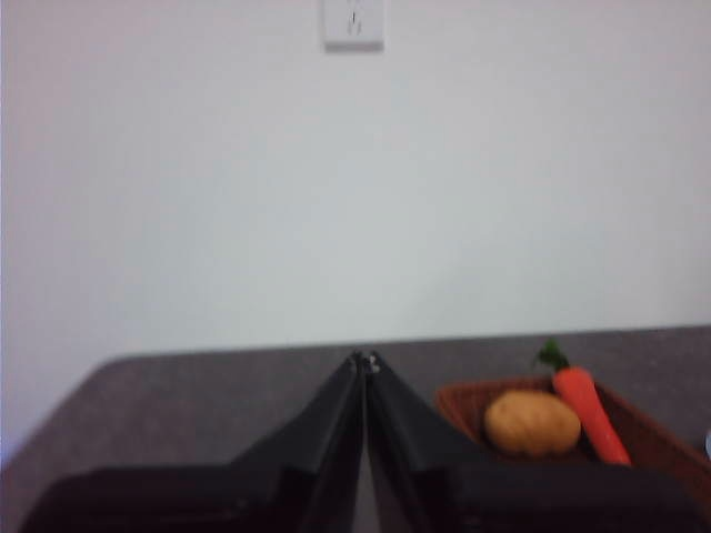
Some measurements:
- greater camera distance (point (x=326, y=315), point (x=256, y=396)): Point (x=326, y=315).
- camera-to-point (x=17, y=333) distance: 75.6 cm.
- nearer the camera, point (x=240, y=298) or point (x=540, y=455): Point (x=540, y=455).
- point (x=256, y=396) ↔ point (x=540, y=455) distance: 36.0 cm.
